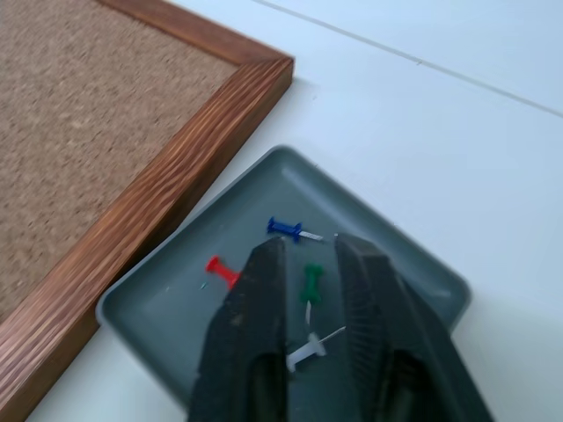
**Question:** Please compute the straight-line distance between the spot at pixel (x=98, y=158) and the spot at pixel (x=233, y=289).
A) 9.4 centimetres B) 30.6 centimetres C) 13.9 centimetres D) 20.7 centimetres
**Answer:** A

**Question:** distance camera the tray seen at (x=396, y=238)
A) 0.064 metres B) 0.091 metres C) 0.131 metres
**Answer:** C

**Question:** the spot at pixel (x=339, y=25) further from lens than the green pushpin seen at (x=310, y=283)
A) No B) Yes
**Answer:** B

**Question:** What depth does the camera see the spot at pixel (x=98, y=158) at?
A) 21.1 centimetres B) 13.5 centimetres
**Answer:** B

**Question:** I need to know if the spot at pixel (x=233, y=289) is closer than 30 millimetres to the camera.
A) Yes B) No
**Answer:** B

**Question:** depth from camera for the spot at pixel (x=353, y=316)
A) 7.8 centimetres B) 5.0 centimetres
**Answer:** A

